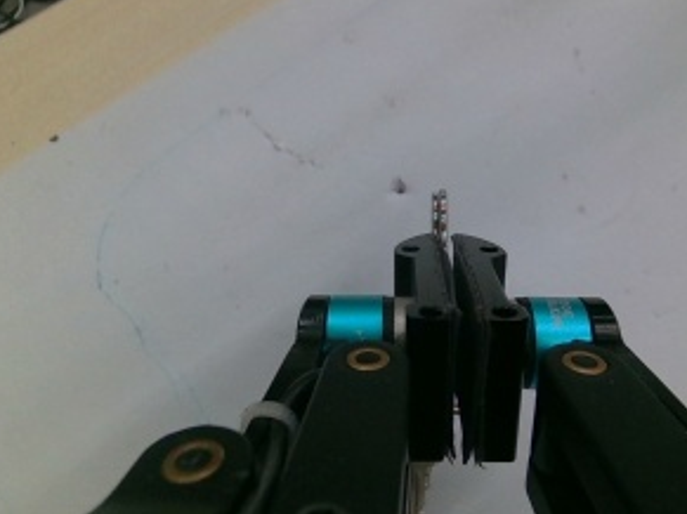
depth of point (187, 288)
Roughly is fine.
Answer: 0.17 m
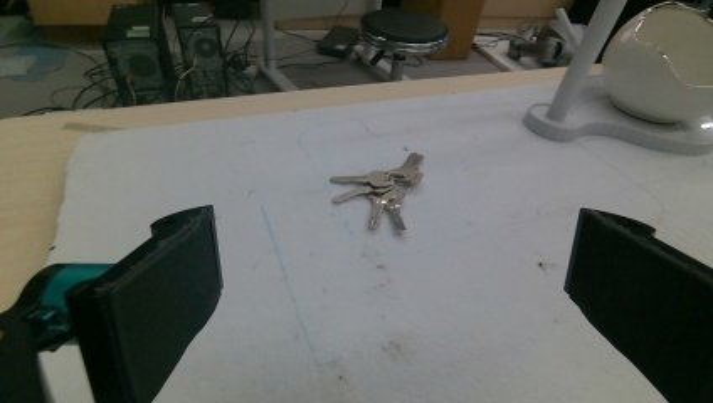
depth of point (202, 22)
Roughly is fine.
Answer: 1.40 m
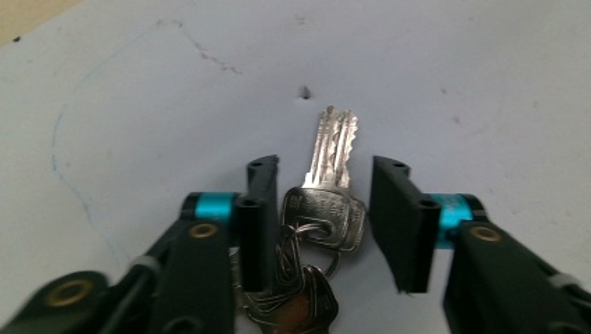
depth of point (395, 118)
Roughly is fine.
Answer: 0.12 m
